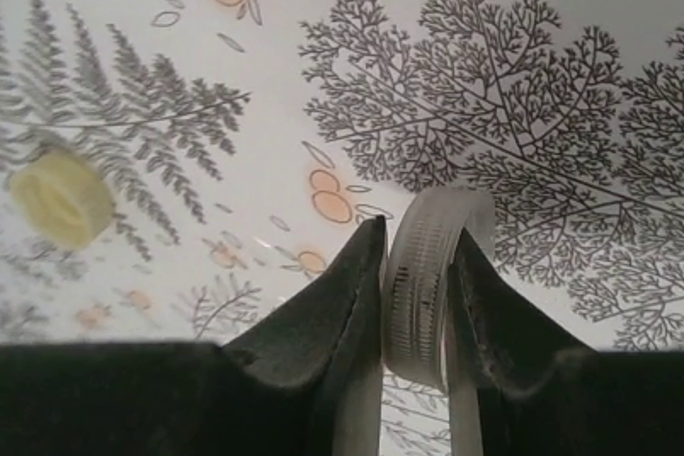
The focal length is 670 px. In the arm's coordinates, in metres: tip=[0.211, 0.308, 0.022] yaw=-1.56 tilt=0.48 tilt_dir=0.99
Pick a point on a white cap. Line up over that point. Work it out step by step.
White cap: pixel (424, 295)
Where the gripper would land: (434, 207)
Error right in the image ≈ 0.012 m
Error up in the image ≈ 0.009 m, after correcting for the viewing angle (in raw pixels, the point is below the landing spot)
Image right, in the arm's axes = (cos(yaw), sin(yaw)) = (cos(-1.56), sin(-1.56)) = (0.011, -1.000)
Image up, in the arm's axes = (-sin(yaw), cos(yaw)) = (1.000, 0.011)
Move = error right × image right + error up × image up = 0.012 × (0.011, -1.000) + 0.009 × (1.000, 0.011) = (0.009, -0.012) m
Goal = tip + move = (0.211, 0.308) + (0.009, -0.012) = (0.220, 0.296) m
Length of the move = √(0.009² + (-0.012)²) = 0.015 m
Lined up already (within 0.02 m)? 0.015 < 0.02, so yes
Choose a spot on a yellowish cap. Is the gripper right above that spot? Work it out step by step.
Yellowish cap: pixel (58, 198)
Where the gripper would land: (434, 207)
Error right in the image ≈ -0.115 m
Error up in the image ≈ -0.024 m
Image right, in the arm's axes = (cos(yaw), sin(yaw)) = (cos(-1.56), sin(-1.56)) = (0.011, -1.000)
Image up, in the arm's axes = (-sin(yaw), cos(yaw)) = (1.000, 0.011)
Move = error right × image right + error up × image up = -0.115 × (0.011, -1.000) + (-0.024) × (1.000, 0.011) = (-0.025, 0.115) m
Goal = tip + move = (0.211, 0.308) + (-0.025, 0.115) = (0.186, 0.423) m
Length of the move = √((-0.025)² + 0.115²) = 0.118 m
Lined up (within 0.02 m)? 0.118 ≥ 0.02, so no
